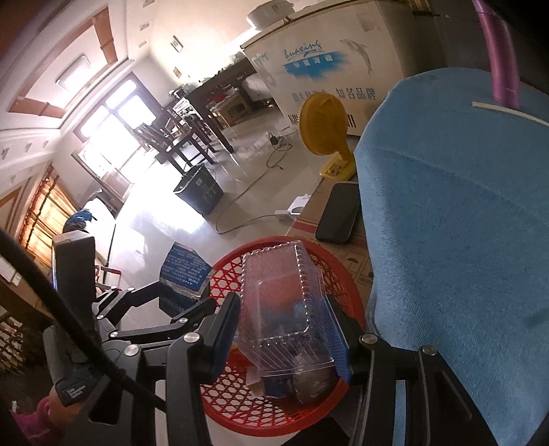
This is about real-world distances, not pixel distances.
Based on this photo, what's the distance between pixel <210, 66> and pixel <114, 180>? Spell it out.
Three hundred thirty-seven centimetres
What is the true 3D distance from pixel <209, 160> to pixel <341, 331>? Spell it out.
Two hundred twenty-six centimetres
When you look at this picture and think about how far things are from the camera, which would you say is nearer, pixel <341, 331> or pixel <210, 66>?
Pixel <341, 331>
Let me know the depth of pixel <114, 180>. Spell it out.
Three hundred sixty-nine centimetres
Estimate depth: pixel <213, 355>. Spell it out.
Seven centimetres
